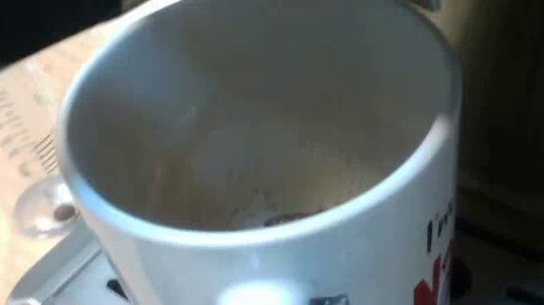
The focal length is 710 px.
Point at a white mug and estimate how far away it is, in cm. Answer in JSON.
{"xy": [256, 143], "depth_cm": 19.1}
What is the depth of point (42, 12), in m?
0.113
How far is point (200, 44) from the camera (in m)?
0.173
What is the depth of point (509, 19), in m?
0.196
